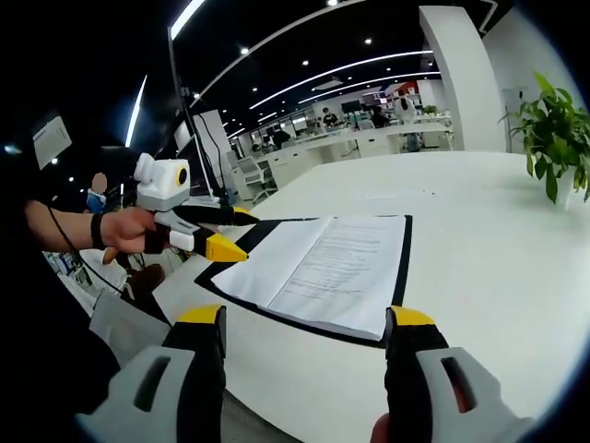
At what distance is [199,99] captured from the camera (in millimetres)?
3182

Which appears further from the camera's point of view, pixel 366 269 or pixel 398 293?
pixel 366 269

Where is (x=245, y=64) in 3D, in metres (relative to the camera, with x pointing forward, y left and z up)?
(2.959, 1.209, 3.441)

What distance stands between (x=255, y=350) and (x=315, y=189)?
66.7 centimetres

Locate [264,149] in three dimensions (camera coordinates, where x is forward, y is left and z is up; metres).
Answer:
(5.006, 1.053, 2.108)

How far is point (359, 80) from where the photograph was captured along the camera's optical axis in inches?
198.41

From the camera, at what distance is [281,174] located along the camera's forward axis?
9.952ft

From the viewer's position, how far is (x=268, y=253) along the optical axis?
0.464 m

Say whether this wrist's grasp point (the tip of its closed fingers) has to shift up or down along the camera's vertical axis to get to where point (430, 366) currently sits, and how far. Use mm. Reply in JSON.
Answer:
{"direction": "up", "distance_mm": 20}

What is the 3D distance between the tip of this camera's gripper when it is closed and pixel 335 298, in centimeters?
16.0

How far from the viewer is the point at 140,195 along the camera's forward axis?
19.1cm

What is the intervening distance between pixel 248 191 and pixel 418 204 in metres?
3.549

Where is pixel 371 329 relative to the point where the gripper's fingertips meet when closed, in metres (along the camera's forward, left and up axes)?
(0.080, -0.080, -0.065)

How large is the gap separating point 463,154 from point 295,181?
0.928 metres

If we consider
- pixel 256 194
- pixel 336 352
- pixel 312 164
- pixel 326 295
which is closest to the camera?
pixel 336 352

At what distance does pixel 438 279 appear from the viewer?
0.778 feet

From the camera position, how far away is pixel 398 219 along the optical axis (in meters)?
0.406

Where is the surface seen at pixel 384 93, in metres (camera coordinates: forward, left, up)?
(3.904, -2.151, 3.447)

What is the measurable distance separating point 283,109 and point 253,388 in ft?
20.996

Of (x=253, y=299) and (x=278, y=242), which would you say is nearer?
(x=253, y=299)

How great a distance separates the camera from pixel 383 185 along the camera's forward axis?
2.042 ft

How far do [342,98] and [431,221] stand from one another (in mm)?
6615

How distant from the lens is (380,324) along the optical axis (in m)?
0.208

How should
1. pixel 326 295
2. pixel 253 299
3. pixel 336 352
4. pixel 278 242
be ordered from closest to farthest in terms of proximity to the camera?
1. pixel 336 352
2. pixel 326 295
3. pixel 253 299
4. pixel 278 242

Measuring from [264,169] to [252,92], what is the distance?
289.2cm

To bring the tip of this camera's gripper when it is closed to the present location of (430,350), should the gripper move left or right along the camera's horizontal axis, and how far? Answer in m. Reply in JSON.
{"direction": "right", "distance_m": 0.039}

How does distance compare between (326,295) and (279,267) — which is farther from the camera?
(279,267)
